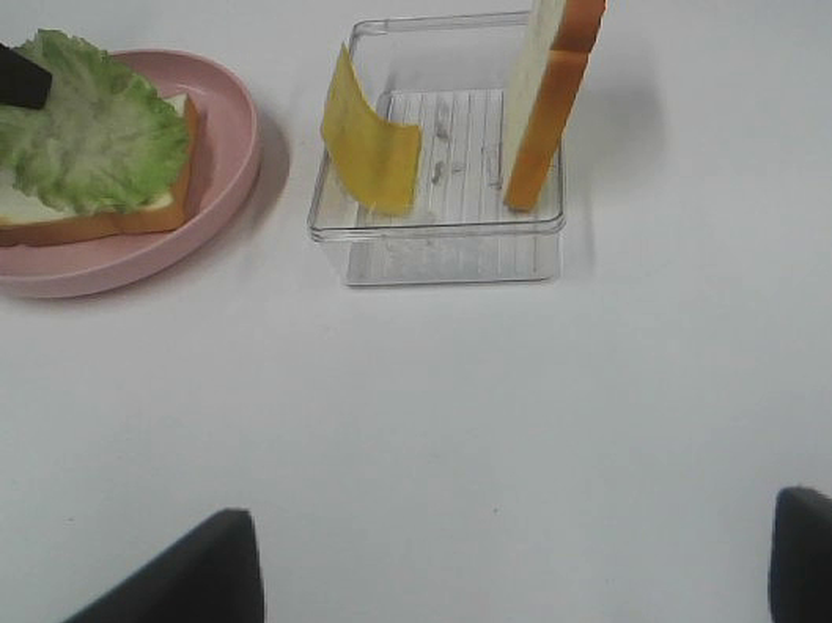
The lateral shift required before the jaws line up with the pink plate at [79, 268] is twenty-four centimetres left.
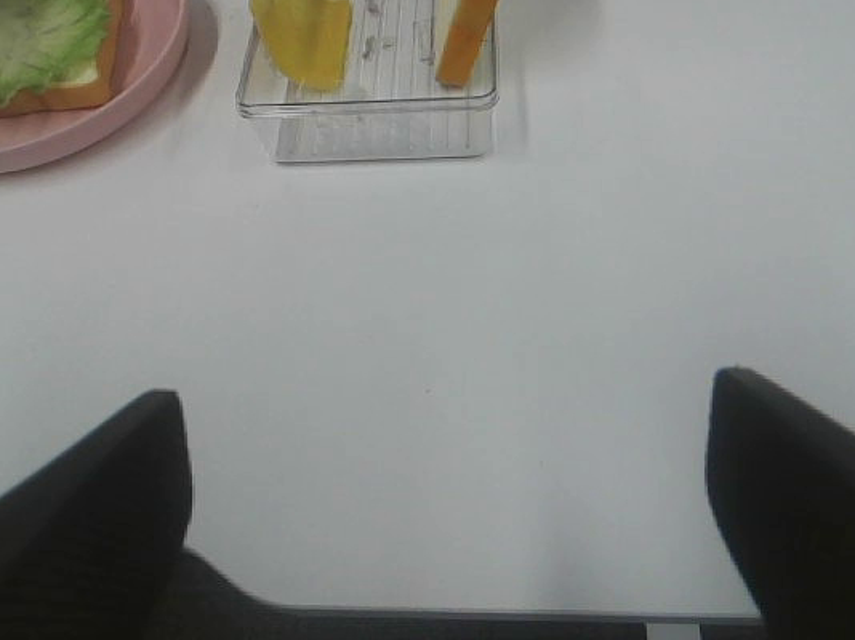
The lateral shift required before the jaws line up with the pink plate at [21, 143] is twenty-one centimetres left.
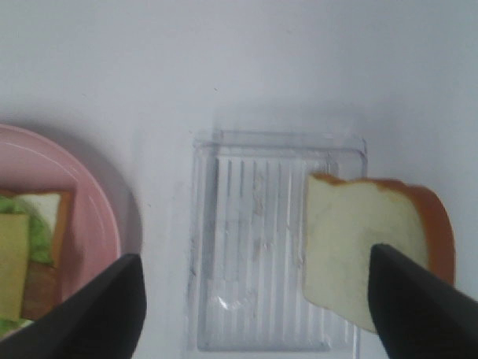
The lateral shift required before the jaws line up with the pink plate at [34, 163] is eighteen centimetres left.
